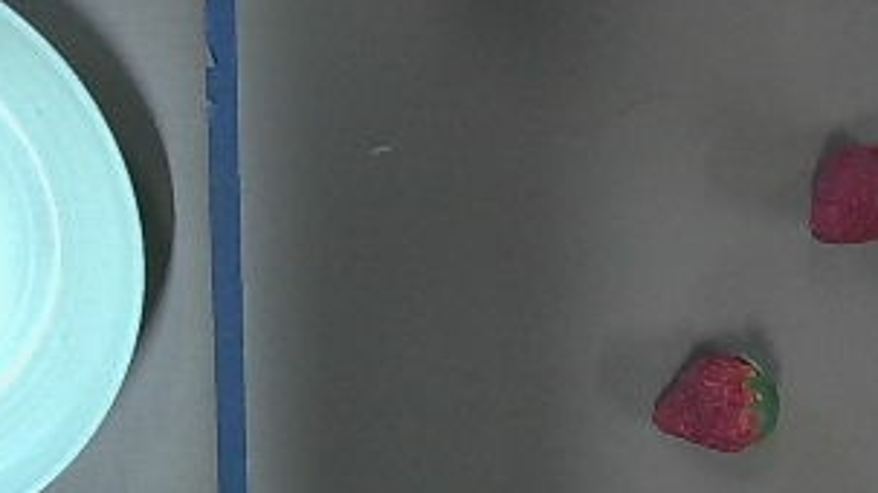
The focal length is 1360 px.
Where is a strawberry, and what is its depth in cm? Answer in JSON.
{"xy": [720, 407], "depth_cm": 43.4}
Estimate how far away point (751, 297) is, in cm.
45.3
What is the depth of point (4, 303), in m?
0.442
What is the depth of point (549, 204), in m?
0.444
